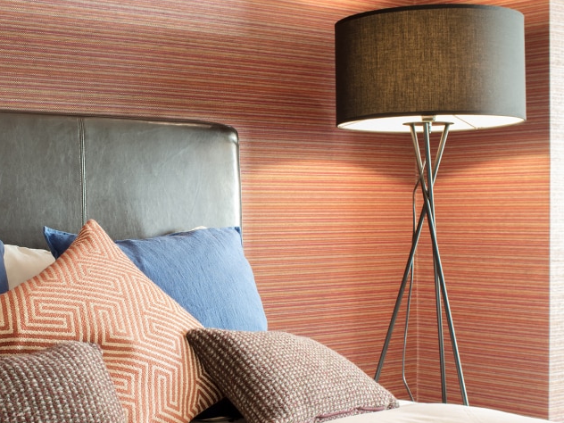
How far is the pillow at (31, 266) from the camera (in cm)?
224.8
